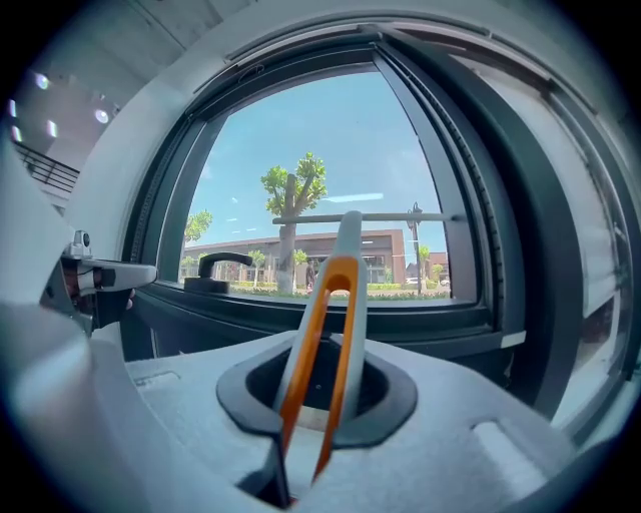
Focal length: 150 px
Prompt: What's the distance to point (399, 367) from the camera position?
Response: 0.058 metres

Prompt: How far from the camera would you say point (448, 165) is?
Response: 0.138 metres

Prompt: Of point (237, 358) and point (445, 159), which lies nearer to the camera?
Response: point (237, 358)

Prompt: Estimate the camera's range to point (216, 358).
Response: 0.058 metres

Prompt: Work out how much farther point (450, 175) lies from the camera than point (351, 366) does.
Response: 0.079 metres

